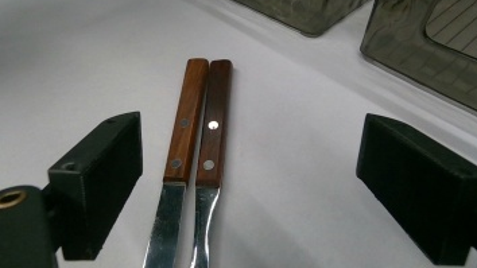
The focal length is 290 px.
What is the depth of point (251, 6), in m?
0.266
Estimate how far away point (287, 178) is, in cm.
15.4
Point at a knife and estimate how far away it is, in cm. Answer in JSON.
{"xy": [162, 245], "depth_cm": 13.4}
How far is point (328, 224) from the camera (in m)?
0.136
